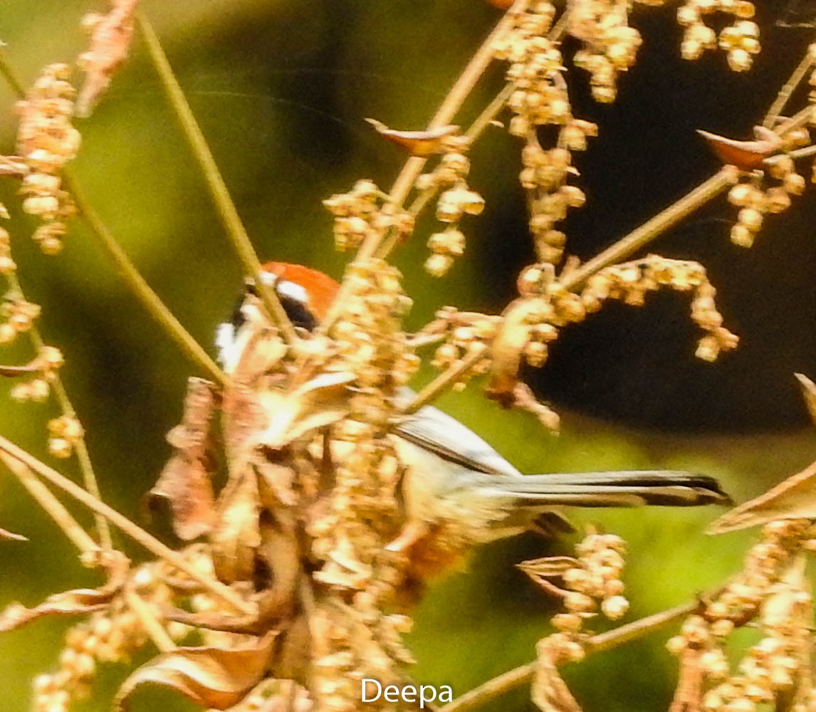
Not the length, the width: how wide is the cluster of buds at (x=48, y=151)?
=> 1.0 centimetres
What is the longest dimension of the small bird?
=> 11.6 centimetres
How wide do my fingers need to spread to hold the dry curled leaf at (x=204, y=673)?
=> 1.0 centimetres
What width must the gripper clear to close on the slender diagonal stem at (x=214, y=179)?
=> 0.3 centimetres
